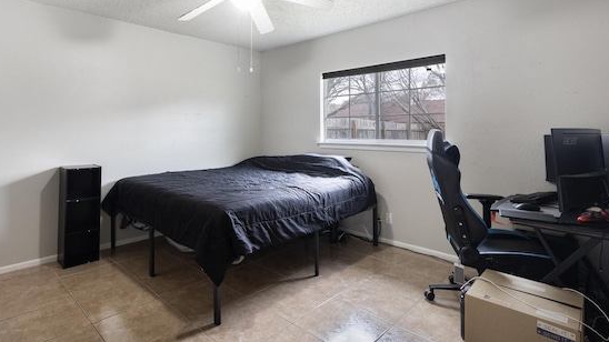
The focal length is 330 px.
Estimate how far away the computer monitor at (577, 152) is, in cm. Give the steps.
Opposite edges: (552, 152), (603, 152)
True size: about 27.7 cm
Size in pixels = 603 - 552 = 51 px
Distance = focal length * true size / size in pixels = 330 * 27.7 / 51 = 179.2 cm
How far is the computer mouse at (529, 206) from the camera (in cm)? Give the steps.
Opposite edges: (516, 206), (540, 207)
True size: about 13.9 cm
Size in pixels = sqrt((540 - 516)^2 + (207 - 206)^2) = 24 px
Distance = focal length * true size / size in pixels = 330 * 13.9 / 24 = 191.1 cm
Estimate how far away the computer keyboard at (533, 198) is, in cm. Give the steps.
Opposite edges: (510, 199), (557, 197)
True size: about 32.8 cm
Size in pixels = sqrt((557 - 510)^2 + (199 - 197)^2) = 47 px
Distance = focal length * true size / size in pixels = 330 * 32.8 / 47 = 230.3 cm
